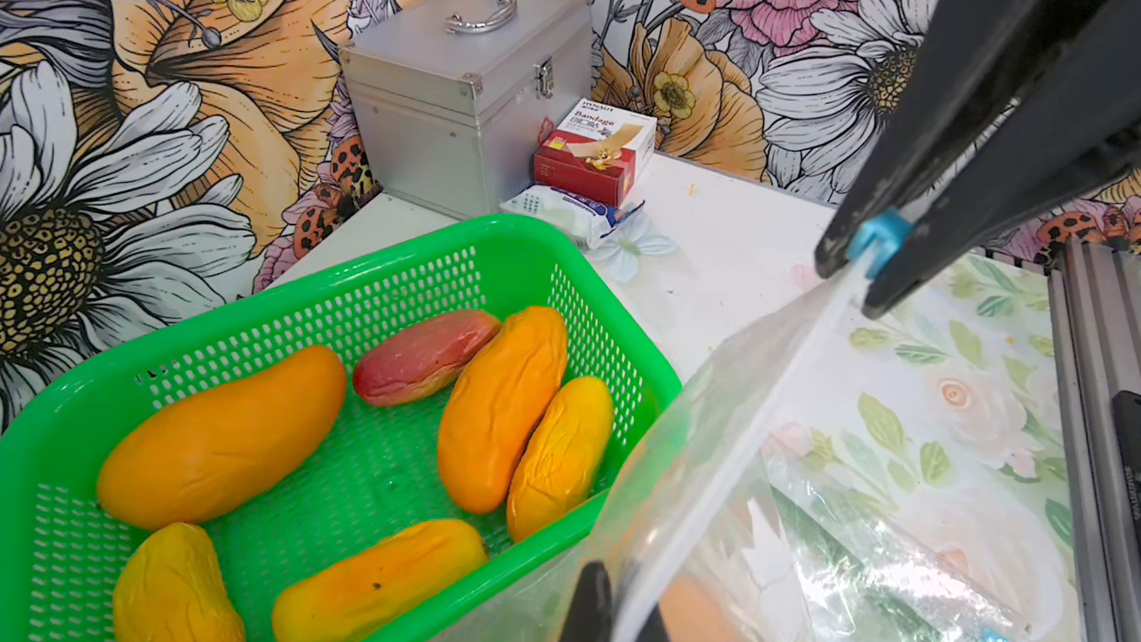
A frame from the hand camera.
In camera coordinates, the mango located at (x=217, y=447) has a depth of 38.4 centimeters.
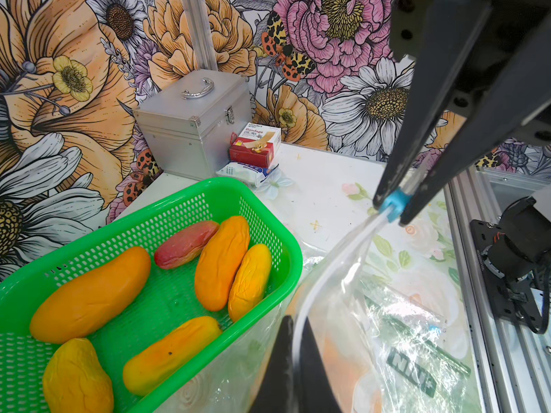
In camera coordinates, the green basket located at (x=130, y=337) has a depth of 35.4 centimeters.
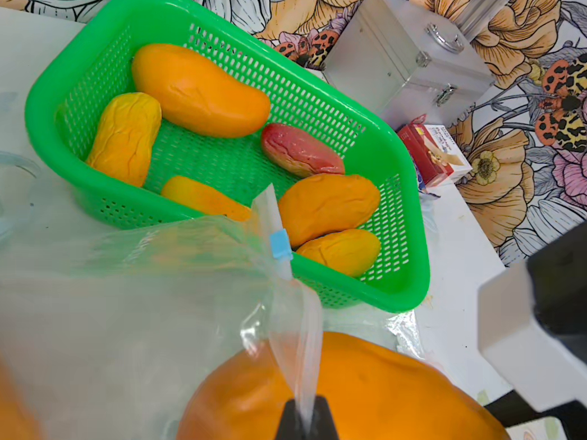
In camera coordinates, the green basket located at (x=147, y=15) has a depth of 38.5 centimeters.
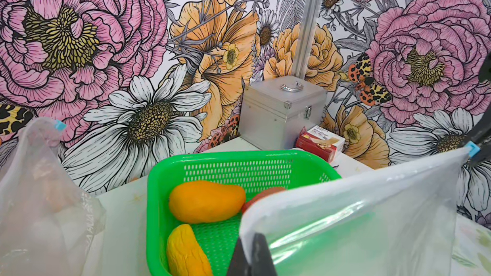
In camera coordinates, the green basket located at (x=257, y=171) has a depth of 58.4 centimeters.
